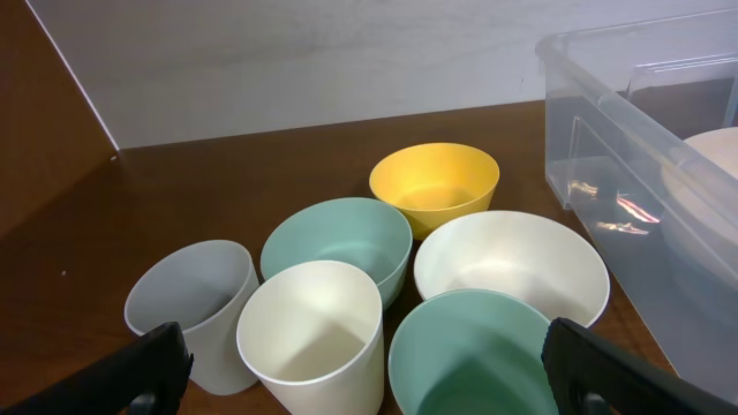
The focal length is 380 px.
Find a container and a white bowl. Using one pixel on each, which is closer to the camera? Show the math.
Container: at (641, 87), depth ≈ 35.5 cm
White bowl: at (509, 253), depth ≈ 29.5 cm
Compare the depths: 29.5 < 35.5
Closer: white bowl
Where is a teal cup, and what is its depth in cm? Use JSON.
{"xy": [467, 370], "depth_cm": 21.4}
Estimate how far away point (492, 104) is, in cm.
57.6
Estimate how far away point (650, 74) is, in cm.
34.8
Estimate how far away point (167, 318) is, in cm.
24.3
